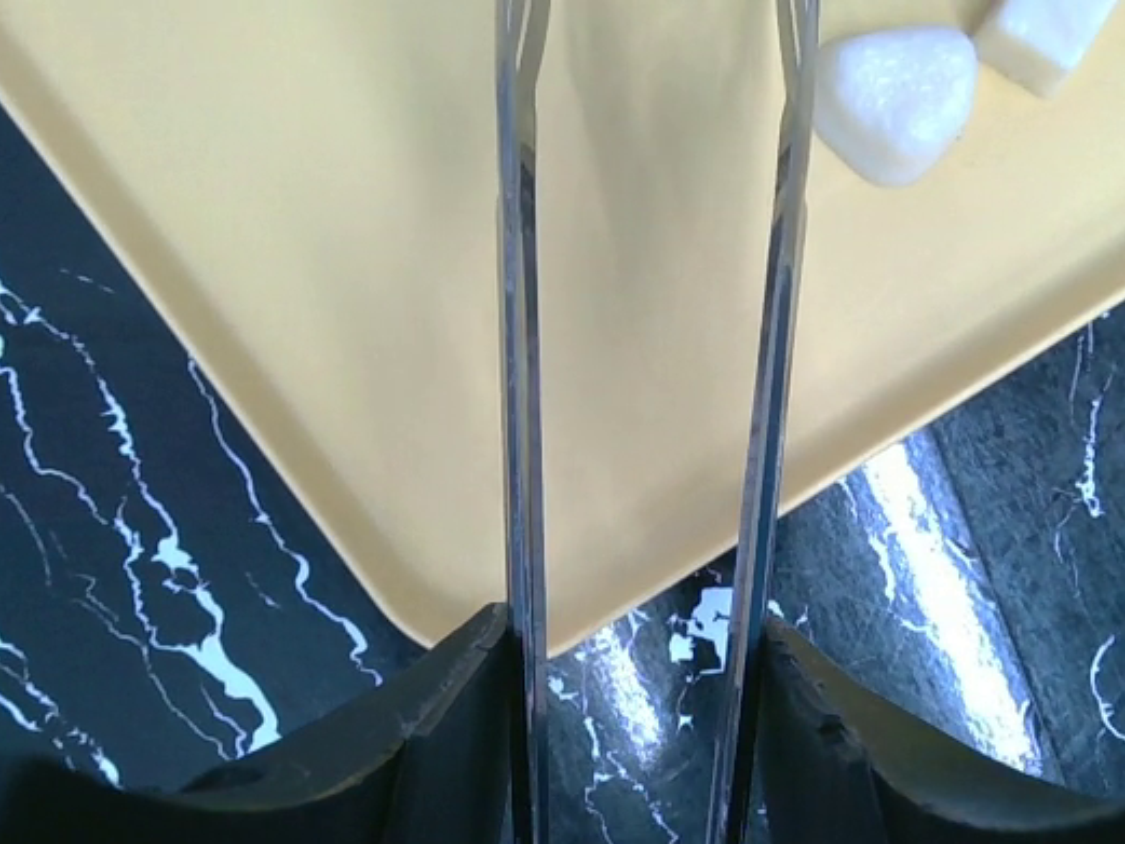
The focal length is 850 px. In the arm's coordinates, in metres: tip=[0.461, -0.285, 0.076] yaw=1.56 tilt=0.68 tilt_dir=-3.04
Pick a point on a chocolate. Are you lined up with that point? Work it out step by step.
Chocolate: pixel (899, 98)
Going straight down, the gripper lands at: (658, 571)
Offset right in the picture: about 0.048 m
Offset up in the picture: about 0.101 m
Picture right, in the arm's axes = (cos(yaw), sin(yaw)) = (cos(1.56), sin(1.56)) = (0.011, 1.000)
Picture up, in the arm's axes = (-sin(yaw), cos(yaw)) = (-1.000, 0.011)
Move = offset right * picture right + offset up * picture up = 0.048 * (0.011, 1.000) + 0.101 * (-1.000, 0.011) = (-0.100, 0.049) m
Target = tip + move = (0.461, -0.285) + (-0.100, 0.049) = (0.361, -0.236) m
Length of the move = sqrt((-0.100)^2 + 0.049^2) = 0.111 m
Lined up (within 0.02 m)? 0.111 >= 0.02, so no
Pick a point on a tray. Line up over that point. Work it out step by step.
Tray: pixel (279, 260)
Going straight down, the gripper lands at: (658, 571)
Offset right in the picture: about -0.091 m
Offset up in the picture: about 0.070 m
Picture right, in the arm's axes = (cos(yaw), sin(yaw)) = (cos(1.56), sin(1.56)) = (0.011, 1.000)
Picture up, in the arm's axes = (-sin(yaw), cos(yaw)) = (-1.000, 0.011)
Move = offset right * picture right + offset up * picture up = -0.091 * (0.011, 1.000) + 0.070 * (-1.000, 0.011) = (-0.071, -0.090) m
Target = tip + move = (0.461, -0.285) + (-0.071, -0.090) = (0.390, -0.375) m
Length of the move = sqrt((-0.071)^2 + (-0.090)^2) = 0.115 m
Lined up to begin with (within 0.02 m)? 0.115 >= 0.02, so no
